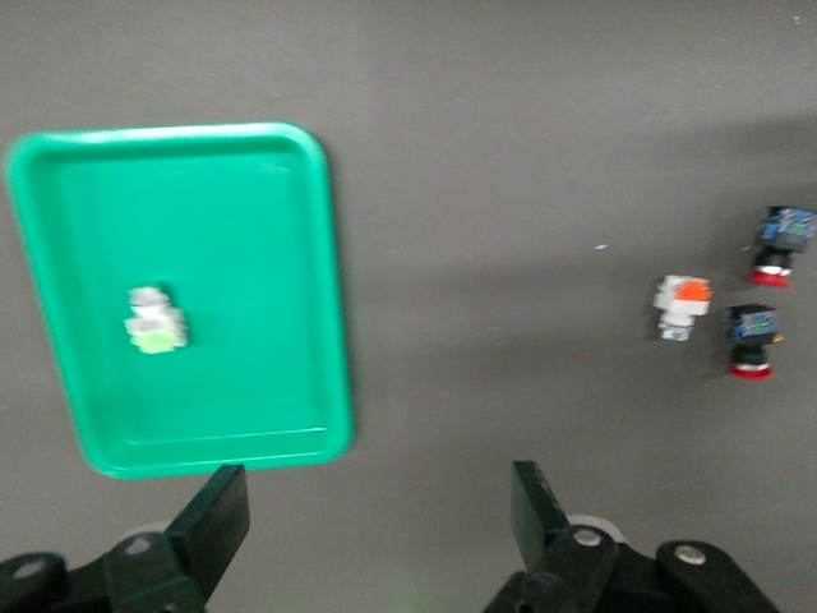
(1) Relative to the tray seen at (244, 244), is the camera's pointing error a rightward one?
Solution: yes
(2) Where, left or right, would the green-faced button seen at (156, 319) be in a left-right mirrored copy of the picture?
Solution: right
(3) Which sideways direction, left or right, would bring the gripper nearer to the green-faced button seen at (156, 319) as the camera sees it?
Solution: left
